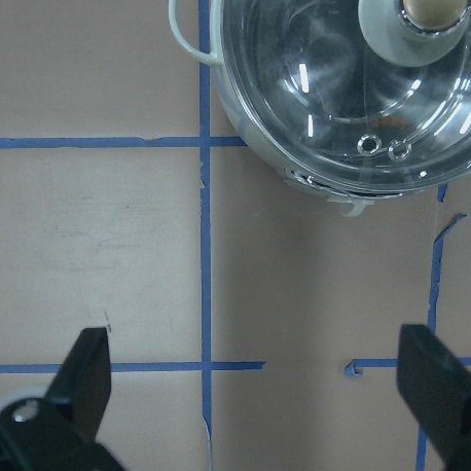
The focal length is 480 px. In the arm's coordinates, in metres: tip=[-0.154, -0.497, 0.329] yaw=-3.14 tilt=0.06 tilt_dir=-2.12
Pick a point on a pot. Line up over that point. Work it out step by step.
Pot: at (375, 87)
Going straight down, the gripper lands at: (226, 212)
Error right in the image ≈ 0.126 m
Error up in the image ≈ 0.112 m
Image right, in the arm's axes = (cos(yaw), sin(yaw)) = (cos(-3.14), sin(-3.14)) = (-1.000, -0.002)
Image up, in the arm's axes = (-sin(yaw), cos(yaw)) = (0.002, -1.000)
Move = error right × image right + error up × image up = 0.126 × (-1.000, -0.002) + 0.112 × (0.002, -1.000) = (-0.126, -0.112) m
Goal = tip + move = (-0.154, -0.497) + (-0.126, -0.112) = (-0.280, -0.609) m
Distance to move = √((-0.126)² + (-0.112)²) = 0.169 m
Lined up already (within 0.02 m)? 0.169 ≥ 0.02, so no
